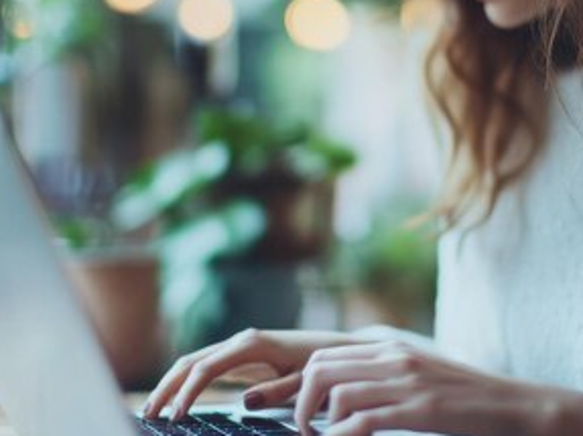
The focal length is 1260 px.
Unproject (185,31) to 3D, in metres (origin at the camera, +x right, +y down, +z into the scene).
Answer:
(-0.32, -0.56, 3.81)

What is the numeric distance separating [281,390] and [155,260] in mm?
2068

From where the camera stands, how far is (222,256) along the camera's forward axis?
3208 millimetres

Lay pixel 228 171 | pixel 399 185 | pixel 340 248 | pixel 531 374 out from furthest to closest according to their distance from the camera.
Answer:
pixel 399 185 > pixel 340 248 > pixel 228 171 > pixel 531 374

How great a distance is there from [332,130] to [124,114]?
1.45 metres

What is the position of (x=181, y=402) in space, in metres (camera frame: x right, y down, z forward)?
(-0.09, 0.16, 1.08)

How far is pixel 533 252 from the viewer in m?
1.50

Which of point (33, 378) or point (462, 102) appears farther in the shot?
point (462, 102)

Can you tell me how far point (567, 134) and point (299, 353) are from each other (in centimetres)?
51

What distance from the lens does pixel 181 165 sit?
3321 millimetres

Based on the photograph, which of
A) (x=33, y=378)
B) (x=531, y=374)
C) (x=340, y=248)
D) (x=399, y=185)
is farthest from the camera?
(x=399, y=185)

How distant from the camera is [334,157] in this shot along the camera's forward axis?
10.7 ft

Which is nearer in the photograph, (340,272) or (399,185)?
(340,272)

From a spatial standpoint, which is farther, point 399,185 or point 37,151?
point 399,185

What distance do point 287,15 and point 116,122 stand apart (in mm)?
943

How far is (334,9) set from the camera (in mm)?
4499

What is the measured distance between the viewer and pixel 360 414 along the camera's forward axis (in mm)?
889

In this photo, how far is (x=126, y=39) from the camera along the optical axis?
3761 mm

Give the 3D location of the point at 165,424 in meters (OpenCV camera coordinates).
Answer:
(-0.11, 0.17, 1.06)

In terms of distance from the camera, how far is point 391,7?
3838 mm

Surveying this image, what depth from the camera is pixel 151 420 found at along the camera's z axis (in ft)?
3.58

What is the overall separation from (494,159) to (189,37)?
237cm

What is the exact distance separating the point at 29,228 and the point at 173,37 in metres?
3.19
